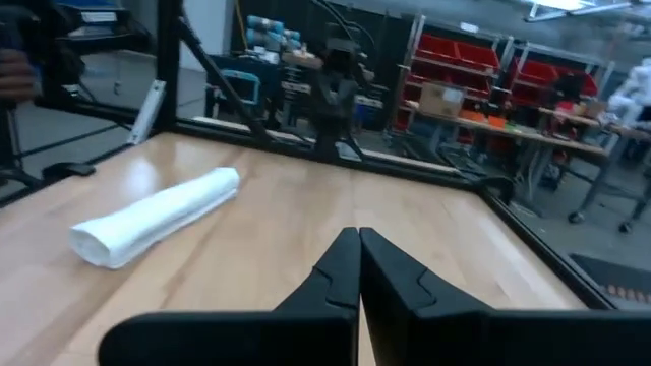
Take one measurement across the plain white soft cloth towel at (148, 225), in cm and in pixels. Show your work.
Real size ~ 21.8 cm
Edge pixels: (78, 254), (237, 190)
Size in the image = sqrt((237 - 78)**2 + (254 - 190)**2) = 171 px
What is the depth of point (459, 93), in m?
2.501
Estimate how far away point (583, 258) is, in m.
2.408
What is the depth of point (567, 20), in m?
3.438
